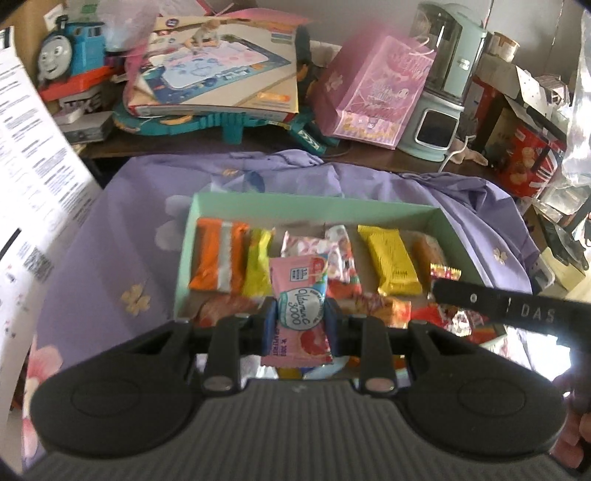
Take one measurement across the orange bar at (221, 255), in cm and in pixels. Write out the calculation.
Actual size: about 5.5 cm
Endpoints: (199, 253), (245, 258)
Size in the image = sqrt((245 - 199)^2 + (258 - 253)^2) = 46 px
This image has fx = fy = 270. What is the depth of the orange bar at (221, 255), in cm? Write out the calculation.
Distance from the camera = focal length * actual size / size in the image = 270 * 5.5 / 46 = 32.3 cm
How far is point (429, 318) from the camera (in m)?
0.307
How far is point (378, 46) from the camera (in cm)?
37.8
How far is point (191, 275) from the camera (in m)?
0.295
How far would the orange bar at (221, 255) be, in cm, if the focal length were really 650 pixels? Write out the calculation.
Distance from the camera = focal length * actual size / size in the image = 650 * 5.5 / 46 = 77.7 cm
